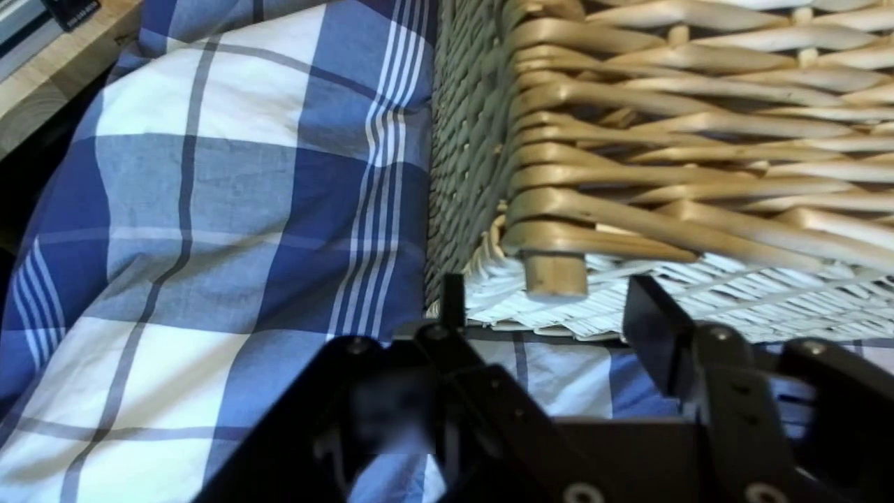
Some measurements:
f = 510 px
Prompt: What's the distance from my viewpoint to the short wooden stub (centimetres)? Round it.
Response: 15 cm

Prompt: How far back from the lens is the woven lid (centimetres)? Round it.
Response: 16 cm

